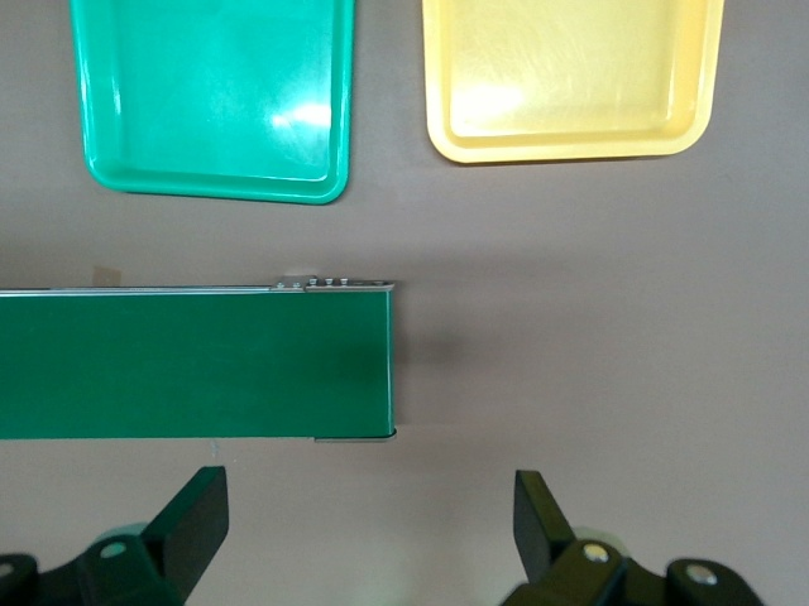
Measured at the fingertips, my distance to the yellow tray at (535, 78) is 0.436 m.
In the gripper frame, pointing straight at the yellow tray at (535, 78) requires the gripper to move up.
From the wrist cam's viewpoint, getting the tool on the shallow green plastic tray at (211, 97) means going up.
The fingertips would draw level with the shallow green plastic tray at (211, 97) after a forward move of 0.342 m.
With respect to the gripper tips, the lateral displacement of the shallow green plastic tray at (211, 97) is 0.178 m to the left.
